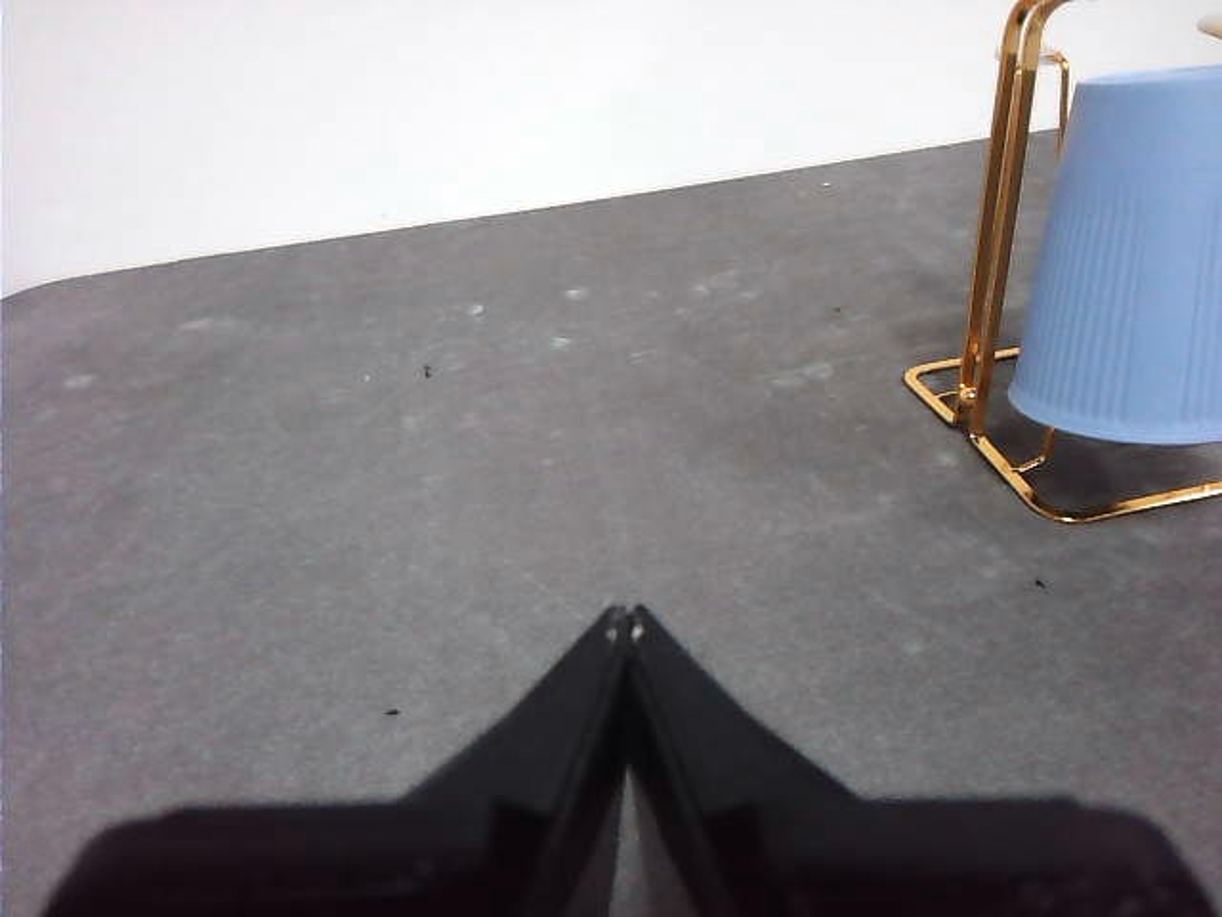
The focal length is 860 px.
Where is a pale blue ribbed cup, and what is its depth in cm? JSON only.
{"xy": [1121, 335], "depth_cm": 27.2}
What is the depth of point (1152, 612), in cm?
28.0
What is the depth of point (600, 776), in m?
0.10
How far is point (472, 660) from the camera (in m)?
0.29
